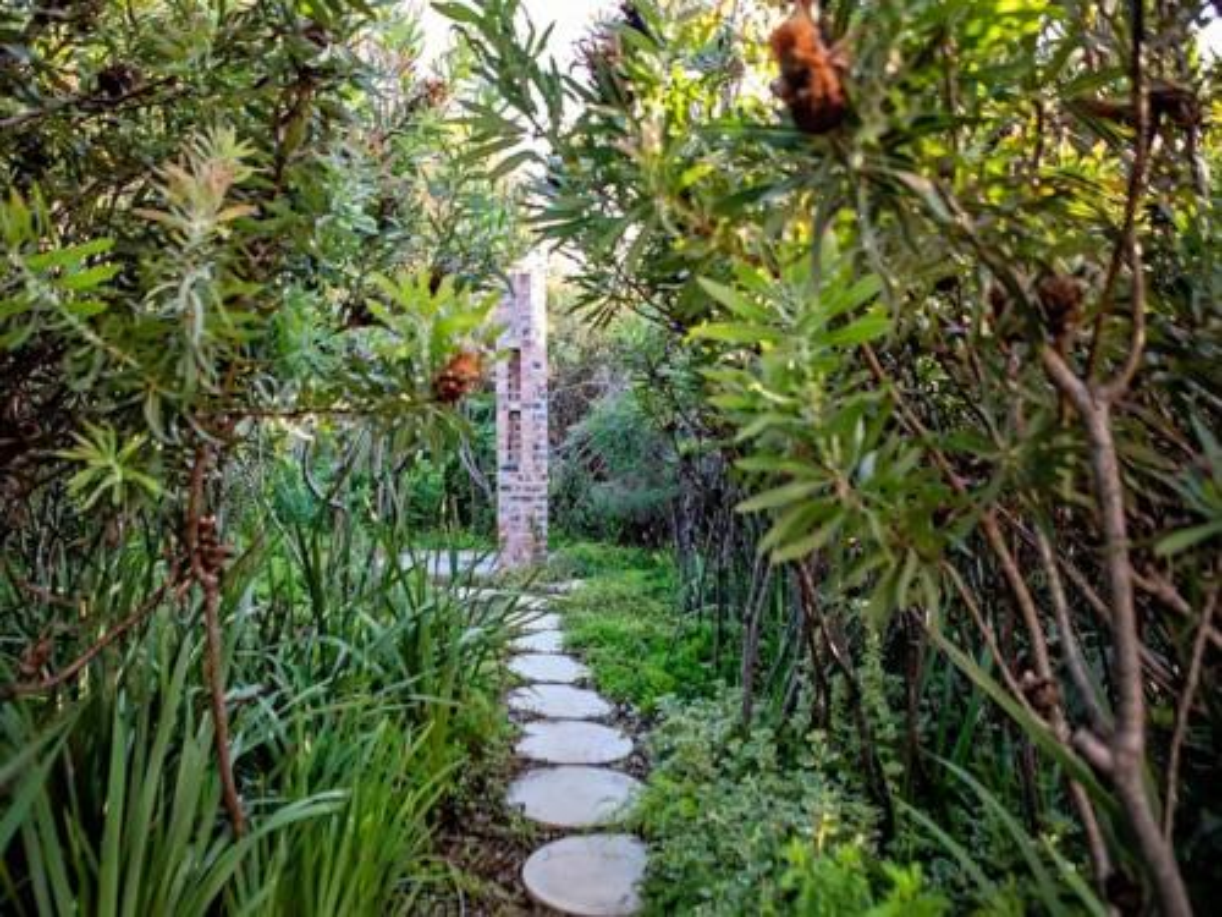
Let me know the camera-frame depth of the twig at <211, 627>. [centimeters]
275.7
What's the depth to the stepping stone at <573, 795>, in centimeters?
430.2
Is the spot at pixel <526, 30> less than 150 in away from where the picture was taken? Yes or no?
yes
